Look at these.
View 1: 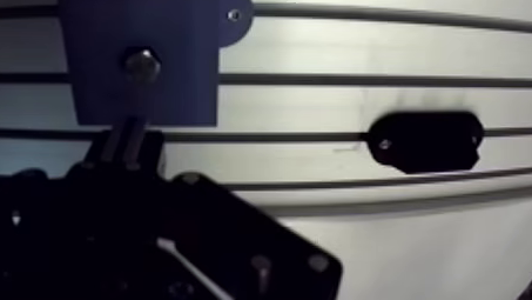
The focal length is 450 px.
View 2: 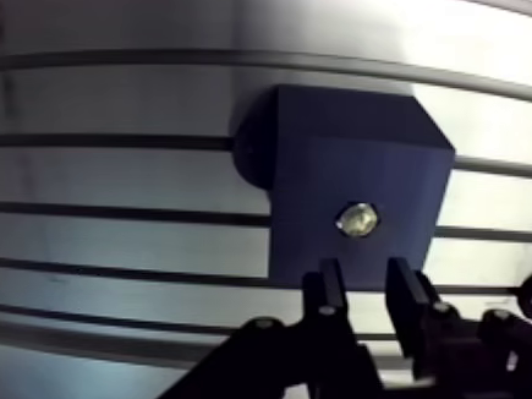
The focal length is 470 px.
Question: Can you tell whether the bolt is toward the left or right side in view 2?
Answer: Right.

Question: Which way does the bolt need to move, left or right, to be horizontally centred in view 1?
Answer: Right.

